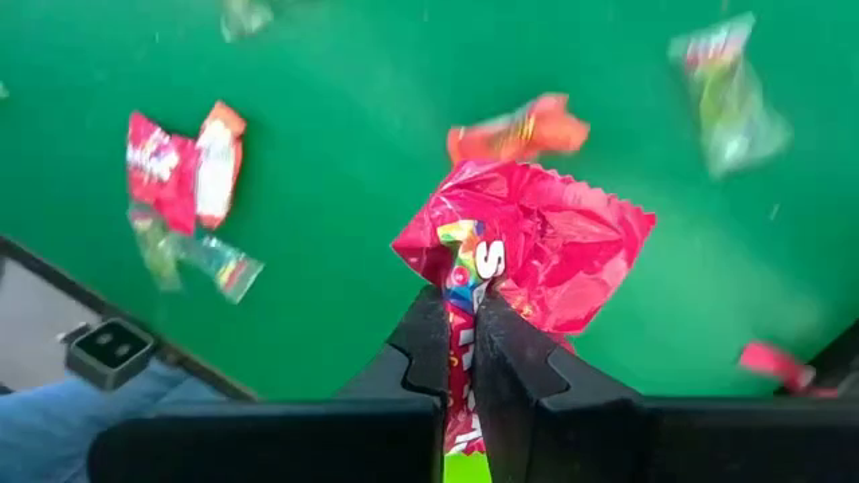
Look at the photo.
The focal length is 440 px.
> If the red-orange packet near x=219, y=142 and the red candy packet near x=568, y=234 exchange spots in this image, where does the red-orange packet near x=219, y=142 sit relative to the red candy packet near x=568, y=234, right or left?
Right
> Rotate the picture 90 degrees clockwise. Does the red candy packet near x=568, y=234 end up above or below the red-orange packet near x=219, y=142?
Below
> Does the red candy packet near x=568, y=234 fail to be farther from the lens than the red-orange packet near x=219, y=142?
Yes
